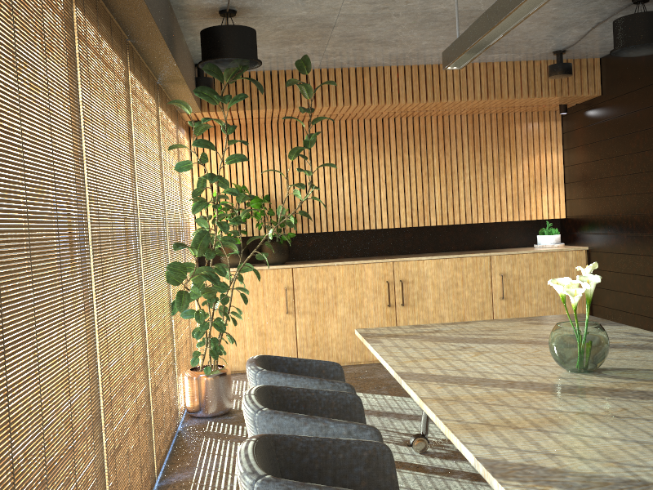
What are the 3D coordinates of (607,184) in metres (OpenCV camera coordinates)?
(3.28, -0.70, 8.47)

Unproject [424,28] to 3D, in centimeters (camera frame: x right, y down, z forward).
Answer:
(90, -200, 670)

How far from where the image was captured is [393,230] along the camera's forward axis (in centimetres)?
966

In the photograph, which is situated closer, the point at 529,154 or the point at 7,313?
the point at 7,313

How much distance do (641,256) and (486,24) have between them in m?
4.31

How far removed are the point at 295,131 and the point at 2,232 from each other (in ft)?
23.6

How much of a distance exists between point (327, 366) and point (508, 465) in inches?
97.5

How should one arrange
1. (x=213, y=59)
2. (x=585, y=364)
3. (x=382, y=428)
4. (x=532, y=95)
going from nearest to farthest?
(x=585, y=364)
(x=213, y=59)
(x=382, y=428)
(x=532, y=95)

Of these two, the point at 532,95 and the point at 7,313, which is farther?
the point at 532,95

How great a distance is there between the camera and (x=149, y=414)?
4898 millimetres

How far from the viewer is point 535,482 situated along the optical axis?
2205 mm

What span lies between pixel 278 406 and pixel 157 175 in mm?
2838

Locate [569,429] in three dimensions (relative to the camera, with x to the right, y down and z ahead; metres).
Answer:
(0.91, 0.69, 2.72)

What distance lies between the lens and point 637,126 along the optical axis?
773 centimetres

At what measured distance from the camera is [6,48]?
96.6 inches

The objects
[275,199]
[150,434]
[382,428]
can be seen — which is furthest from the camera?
[275,199]

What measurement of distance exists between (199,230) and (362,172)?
3492 mm

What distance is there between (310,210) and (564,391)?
6.29 meters

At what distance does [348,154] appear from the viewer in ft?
30.9

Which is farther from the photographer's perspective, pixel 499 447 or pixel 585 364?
pixel 585 364

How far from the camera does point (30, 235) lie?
8.46 ft

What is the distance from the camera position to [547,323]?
5.29m

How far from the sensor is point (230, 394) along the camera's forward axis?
6844 millimetres
